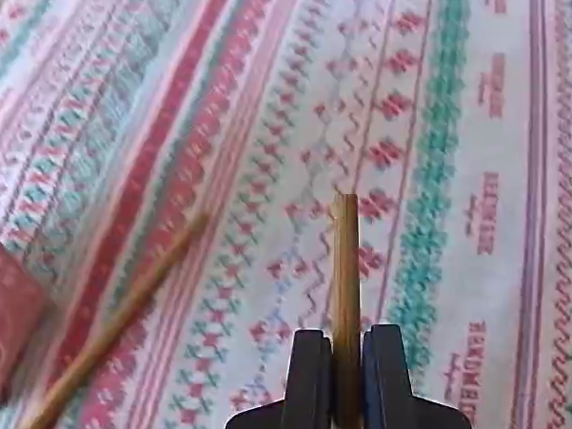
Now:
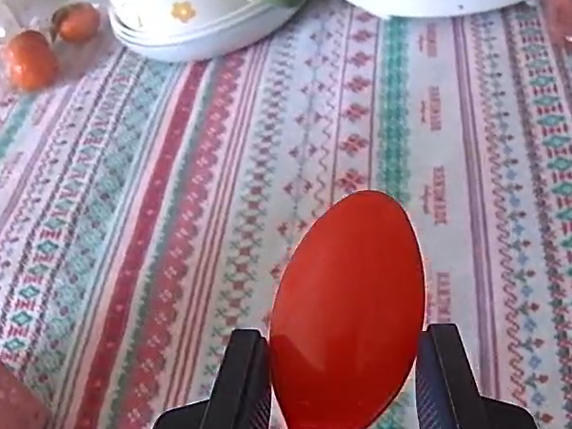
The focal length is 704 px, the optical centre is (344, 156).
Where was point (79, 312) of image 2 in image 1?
[93, 189]
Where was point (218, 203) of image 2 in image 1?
[254, 77]
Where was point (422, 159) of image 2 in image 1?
[481, 44]
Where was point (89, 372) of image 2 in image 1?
[96, 255]
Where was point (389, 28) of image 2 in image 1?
out of view
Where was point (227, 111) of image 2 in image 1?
out of view
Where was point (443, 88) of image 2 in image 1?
out of view
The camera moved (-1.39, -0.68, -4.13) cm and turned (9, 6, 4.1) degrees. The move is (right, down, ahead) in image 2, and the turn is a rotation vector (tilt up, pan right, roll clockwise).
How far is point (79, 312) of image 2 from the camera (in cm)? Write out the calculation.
In image 1: (93, 189)
Lens distortion: too large to triangulate
Depth ~ 37.4 cm
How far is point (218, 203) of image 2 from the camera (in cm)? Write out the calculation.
In image 1: (254, 77)
Lens distortion: small
Corrected for the turn = (254, 77) rotated by (-9, -6, -4.1) degrees = (177, 197)
Disparity in x = 177 - 218 = -41 px
Pixels from centre = 177 - 344 = -167 px
Depth = (focal length * move right - pixels from centre * move ahead) / disparity = (704 * (-1.39) - (-167) * (-4.13)) / (-41) = (-978.56 - 689.71) / (-41) = -1668.27 / (-41) = 40.7 cm
